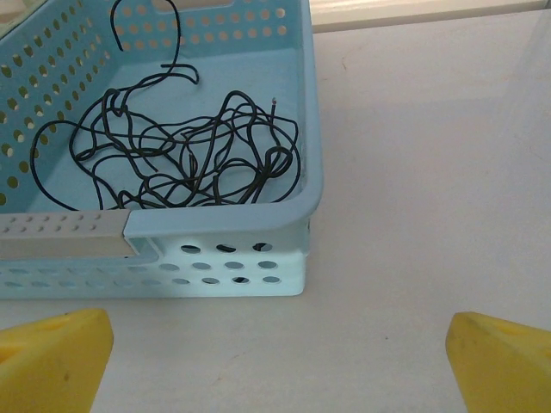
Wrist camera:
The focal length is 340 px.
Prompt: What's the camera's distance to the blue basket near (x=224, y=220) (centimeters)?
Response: I'd say 10.7 cm.

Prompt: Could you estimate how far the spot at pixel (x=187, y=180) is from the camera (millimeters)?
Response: About 227 mm from the camera.

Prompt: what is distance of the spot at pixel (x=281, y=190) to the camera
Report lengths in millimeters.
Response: Around 219 mm.

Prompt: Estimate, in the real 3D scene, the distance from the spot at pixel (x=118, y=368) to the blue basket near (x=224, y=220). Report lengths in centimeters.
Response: Roughly 10.8 cm.

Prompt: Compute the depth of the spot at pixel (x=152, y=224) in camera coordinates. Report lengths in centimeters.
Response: That's 10.9 cm.

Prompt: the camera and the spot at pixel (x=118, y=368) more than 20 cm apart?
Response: No

